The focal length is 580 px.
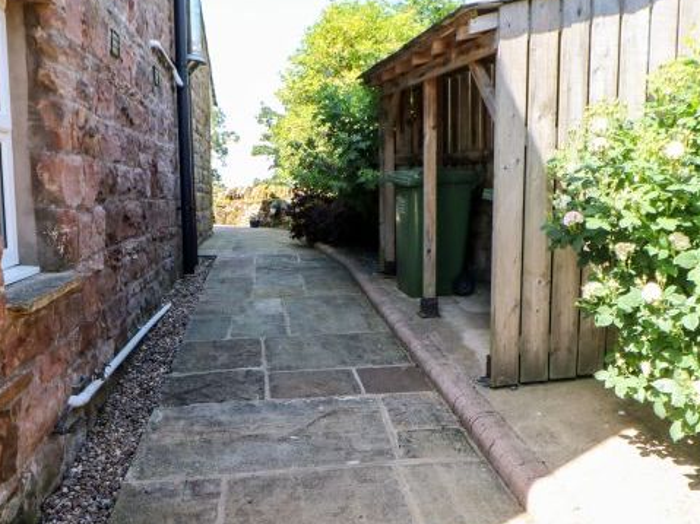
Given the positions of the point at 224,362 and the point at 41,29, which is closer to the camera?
the point at 41,29

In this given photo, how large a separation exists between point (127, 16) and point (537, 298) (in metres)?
3.33

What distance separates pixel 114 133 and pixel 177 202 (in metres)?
3.06

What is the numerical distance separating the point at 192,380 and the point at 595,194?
258 cm

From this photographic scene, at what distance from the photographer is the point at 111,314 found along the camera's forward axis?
3520 mm

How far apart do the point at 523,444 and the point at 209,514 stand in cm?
136

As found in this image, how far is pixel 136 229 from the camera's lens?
4.28 m

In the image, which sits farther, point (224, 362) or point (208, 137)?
point (208, 137)

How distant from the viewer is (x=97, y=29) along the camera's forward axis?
3242 millimetres

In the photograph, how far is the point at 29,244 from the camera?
258cm

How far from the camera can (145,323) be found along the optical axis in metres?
4.45

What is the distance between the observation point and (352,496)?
92.5 inches

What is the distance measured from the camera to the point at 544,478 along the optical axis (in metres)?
2.28

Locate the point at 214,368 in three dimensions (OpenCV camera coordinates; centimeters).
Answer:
(-90, 71, 387)

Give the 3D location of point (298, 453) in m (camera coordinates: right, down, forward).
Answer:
(-0.24, 0.89, 2.71)

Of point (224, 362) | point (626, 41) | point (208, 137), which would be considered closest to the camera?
point (626, 41)

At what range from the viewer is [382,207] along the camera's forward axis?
667 centimetres

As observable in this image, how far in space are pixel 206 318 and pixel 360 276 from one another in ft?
6.72

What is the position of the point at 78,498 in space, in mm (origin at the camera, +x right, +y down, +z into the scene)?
(-1101, 958, 2367)

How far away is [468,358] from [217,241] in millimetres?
7986

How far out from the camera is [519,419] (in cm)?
282

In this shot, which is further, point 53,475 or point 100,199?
point 100,199

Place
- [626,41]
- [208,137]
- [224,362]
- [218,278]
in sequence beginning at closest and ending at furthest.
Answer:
[626,41] → [224,362] → [218,278] → [208,137]
